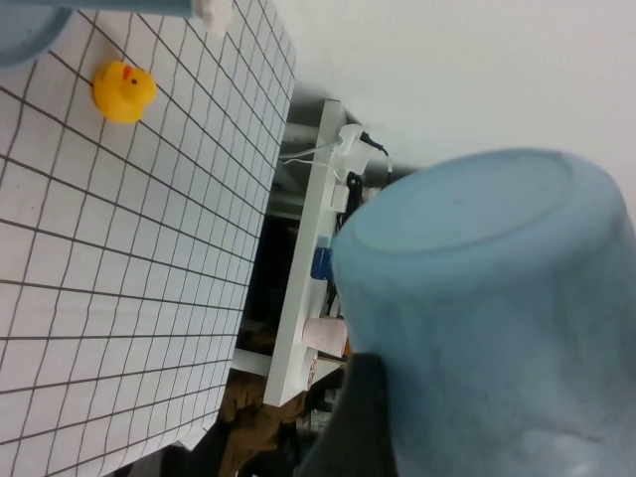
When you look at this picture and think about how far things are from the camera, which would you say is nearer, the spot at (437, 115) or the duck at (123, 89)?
the duck at (123, 89)
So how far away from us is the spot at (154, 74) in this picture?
roughly 54.1 centimetres
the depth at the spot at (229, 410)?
roughly 137.8 centimetres
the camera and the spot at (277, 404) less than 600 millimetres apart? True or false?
false
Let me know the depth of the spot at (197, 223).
roughly 68.4 centimetres
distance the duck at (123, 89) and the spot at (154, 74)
roughly 9.9 centimetres
